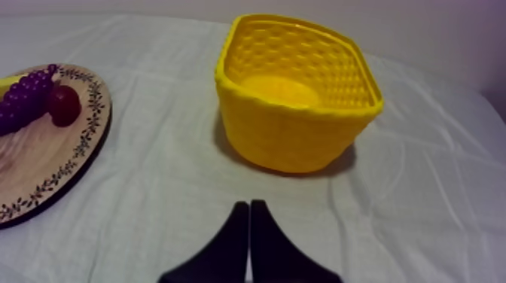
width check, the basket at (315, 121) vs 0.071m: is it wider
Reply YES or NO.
YES
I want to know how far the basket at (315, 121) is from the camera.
26.9cm
